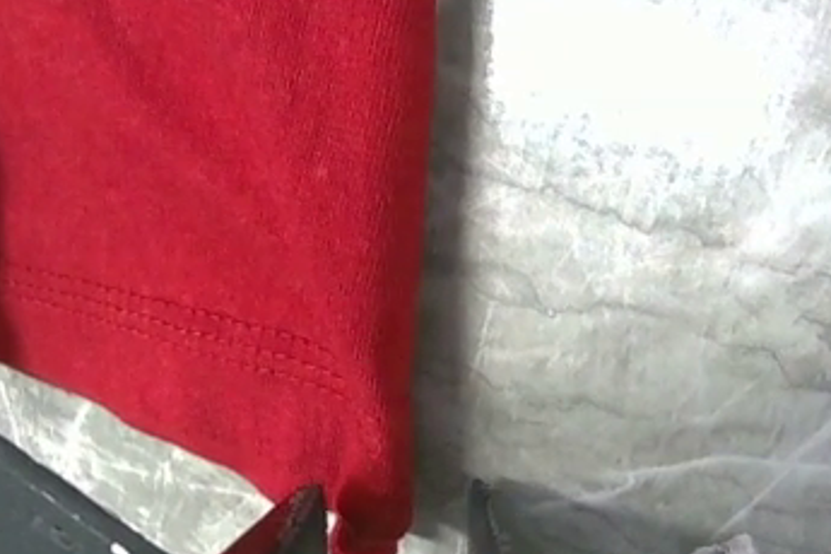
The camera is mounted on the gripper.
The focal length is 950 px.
Measured from the fingertips, the red cloth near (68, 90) is 0.094 m away.
